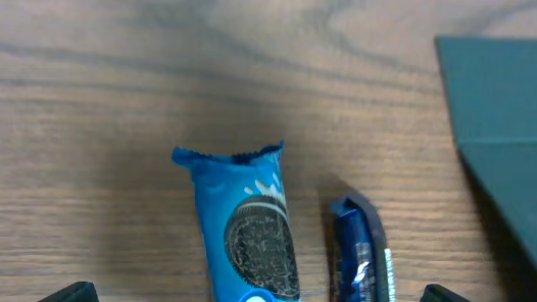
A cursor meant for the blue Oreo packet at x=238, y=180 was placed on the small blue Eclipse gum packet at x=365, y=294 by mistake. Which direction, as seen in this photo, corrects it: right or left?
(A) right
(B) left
B
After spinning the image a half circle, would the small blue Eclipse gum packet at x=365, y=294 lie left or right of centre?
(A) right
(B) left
B
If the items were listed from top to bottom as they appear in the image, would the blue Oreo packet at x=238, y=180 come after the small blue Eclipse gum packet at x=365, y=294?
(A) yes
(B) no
B
